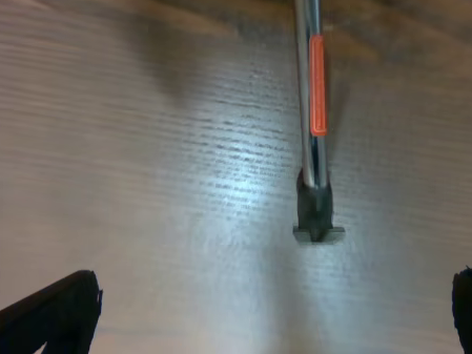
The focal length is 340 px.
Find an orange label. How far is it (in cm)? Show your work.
Location: (316, 47)
Endpoints: (316, 35), (318, 135)
Apparent size = sqrt((318 - 316)**2 + (135 - 35)**2) = 100 px
True size ~ 3.9 cm
Distance from the camera = focal length * true size / apparent size = 340 * 3.9 / 100 = 13.3 cm
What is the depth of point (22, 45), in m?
0.140
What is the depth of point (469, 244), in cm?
18.9
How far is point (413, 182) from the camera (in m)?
0.172
